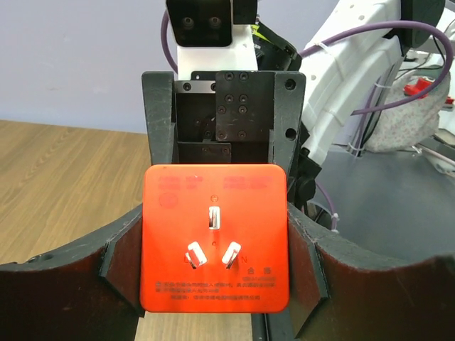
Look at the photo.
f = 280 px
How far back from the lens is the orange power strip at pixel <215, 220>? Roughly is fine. I'd estimate 5 inches.
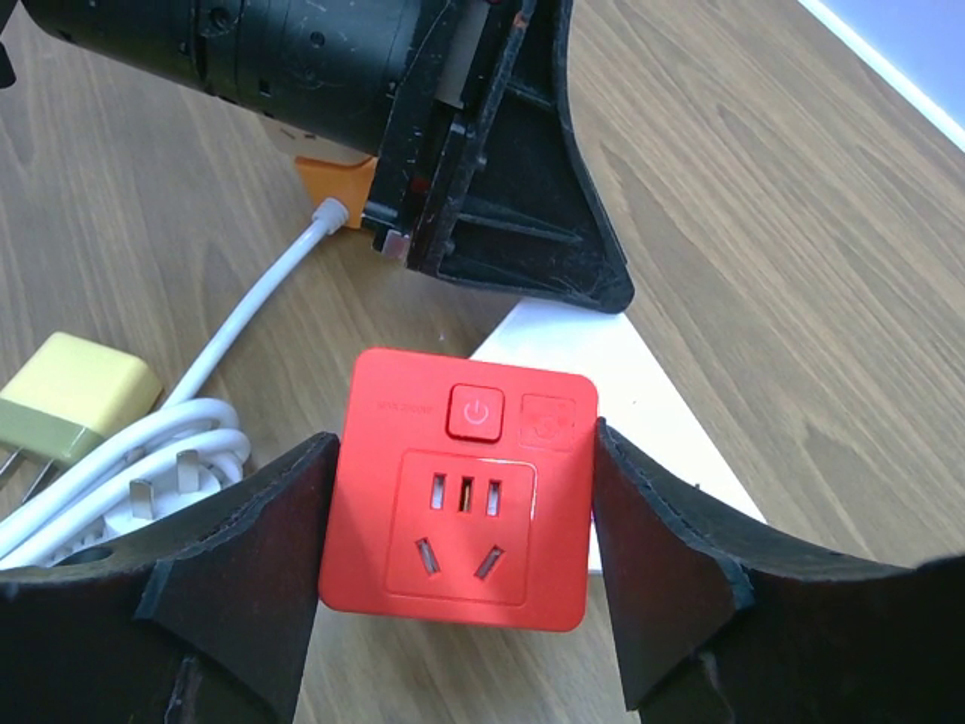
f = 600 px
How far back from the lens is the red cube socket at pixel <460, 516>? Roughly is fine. I'd estimate 5 inches.
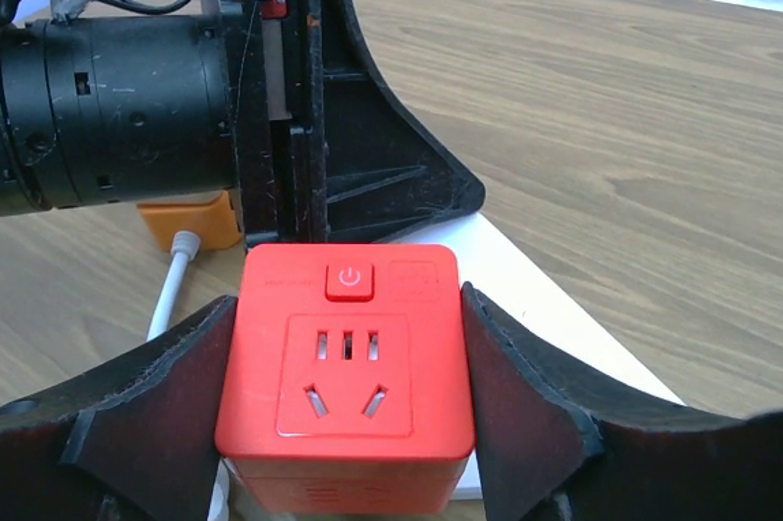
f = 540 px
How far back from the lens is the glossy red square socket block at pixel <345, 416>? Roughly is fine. I'd estimate 5 inches.
